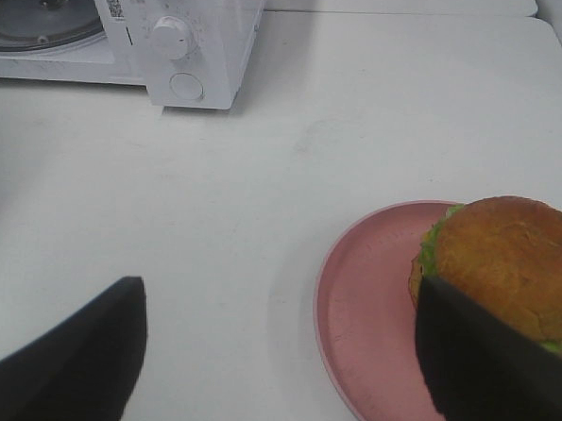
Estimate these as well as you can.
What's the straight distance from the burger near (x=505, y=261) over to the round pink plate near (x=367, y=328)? 12.4 cm
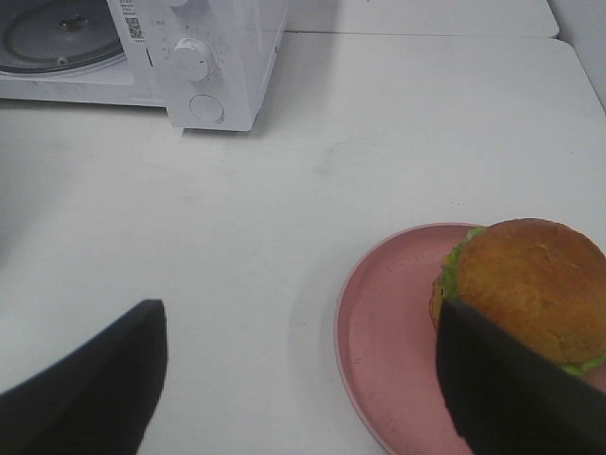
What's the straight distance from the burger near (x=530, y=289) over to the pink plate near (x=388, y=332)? 12.5 cm
